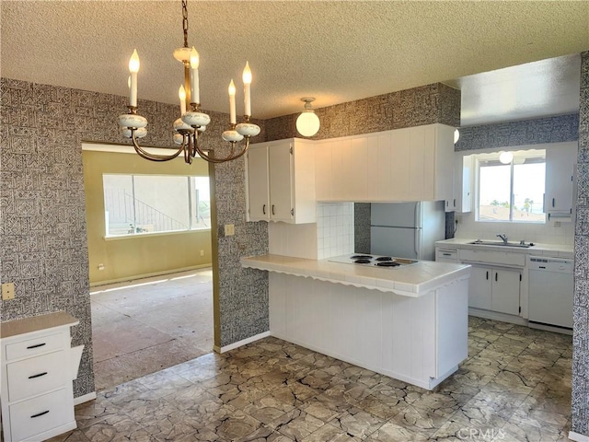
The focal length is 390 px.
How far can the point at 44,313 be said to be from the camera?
2.84 meters

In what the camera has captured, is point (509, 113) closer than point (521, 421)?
No

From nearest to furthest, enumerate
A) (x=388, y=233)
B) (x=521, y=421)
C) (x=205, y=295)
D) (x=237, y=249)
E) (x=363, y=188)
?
(x=521, y=421)
(x=363, y=188)
(x=237, y=249)
(x=388, y=233)
(x=205, y=295)

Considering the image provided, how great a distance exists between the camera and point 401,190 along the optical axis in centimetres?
317

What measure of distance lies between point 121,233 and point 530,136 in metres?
7.17

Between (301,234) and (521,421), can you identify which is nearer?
(521,421)

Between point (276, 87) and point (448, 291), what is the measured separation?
215cm

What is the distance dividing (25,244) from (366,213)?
3.91 m

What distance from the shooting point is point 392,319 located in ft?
10.8

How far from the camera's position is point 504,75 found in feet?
10.00

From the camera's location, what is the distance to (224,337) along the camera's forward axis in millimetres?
3996

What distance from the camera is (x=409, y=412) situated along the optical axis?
2.78 meters

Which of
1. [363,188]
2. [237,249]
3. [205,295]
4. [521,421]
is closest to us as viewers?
[521,421]

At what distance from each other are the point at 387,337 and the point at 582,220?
1.69 meters

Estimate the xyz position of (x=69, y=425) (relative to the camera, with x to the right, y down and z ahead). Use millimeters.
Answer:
(-1550, 1411, 2656)

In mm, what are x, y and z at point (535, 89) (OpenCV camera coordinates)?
(2178, -1187, 3490)

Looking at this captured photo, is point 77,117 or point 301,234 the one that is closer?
point 77,117

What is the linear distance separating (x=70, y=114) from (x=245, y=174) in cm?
170

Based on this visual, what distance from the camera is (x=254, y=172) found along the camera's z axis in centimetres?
404

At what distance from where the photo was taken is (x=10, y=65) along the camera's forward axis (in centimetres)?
240

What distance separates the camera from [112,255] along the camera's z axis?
7.43 m

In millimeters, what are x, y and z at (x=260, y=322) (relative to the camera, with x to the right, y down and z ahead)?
(-378, 1144, 4336)

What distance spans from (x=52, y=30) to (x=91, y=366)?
2479 millimetres
